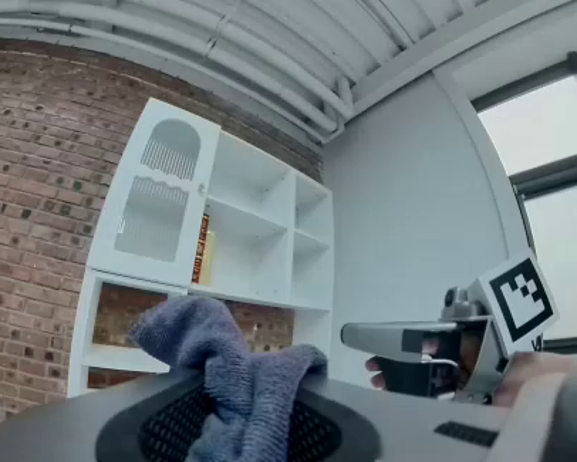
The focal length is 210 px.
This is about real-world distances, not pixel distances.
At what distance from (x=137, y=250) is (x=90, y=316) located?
0.799 ft

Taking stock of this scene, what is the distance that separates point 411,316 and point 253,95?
1.595 meters

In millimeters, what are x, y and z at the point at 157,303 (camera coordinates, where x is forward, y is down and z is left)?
(739, 296, 535)

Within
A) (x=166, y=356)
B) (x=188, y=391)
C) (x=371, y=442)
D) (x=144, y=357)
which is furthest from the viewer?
(x=144, y=357)

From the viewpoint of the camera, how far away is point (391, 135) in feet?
4.798

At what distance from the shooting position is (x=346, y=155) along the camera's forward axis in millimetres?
1712

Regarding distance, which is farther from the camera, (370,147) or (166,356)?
(370,147)

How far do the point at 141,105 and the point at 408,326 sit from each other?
4.571ft

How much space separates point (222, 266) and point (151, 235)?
1.412ft

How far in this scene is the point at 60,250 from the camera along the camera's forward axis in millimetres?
531

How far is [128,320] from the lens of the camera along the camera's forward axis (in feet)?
2.103

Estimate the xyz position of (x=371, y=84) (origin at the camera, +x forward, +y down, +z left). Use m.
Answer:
(1.543, -1.125, -0.678)

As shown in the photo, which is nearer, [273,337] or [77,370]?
[77,370]

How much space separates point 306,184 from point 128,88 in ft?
3.715

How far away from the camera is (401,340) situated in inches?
6.66

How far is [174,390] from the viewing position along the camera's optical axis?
0.061 metres

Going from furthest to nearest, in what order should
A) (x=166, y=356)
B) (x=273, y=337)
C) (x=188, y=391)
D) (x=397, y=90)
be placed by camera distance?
(x=397, y=90)
(x=273, y=337)
(x=166, y=356)
(x=188, y=391)

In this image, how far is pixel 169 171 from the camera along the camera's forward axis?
62.8 centimetres

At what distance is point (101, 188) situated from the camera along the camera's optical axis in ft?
2.308

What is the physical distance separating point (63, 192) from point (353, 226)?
161.7cm

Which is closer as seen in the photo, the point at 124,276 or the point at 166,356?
the point at 166,356

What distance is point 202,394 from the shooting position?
71 mm

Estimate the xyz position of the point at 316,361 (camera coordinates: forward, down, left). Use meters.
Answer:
(0.091, 0.060, -0.015)
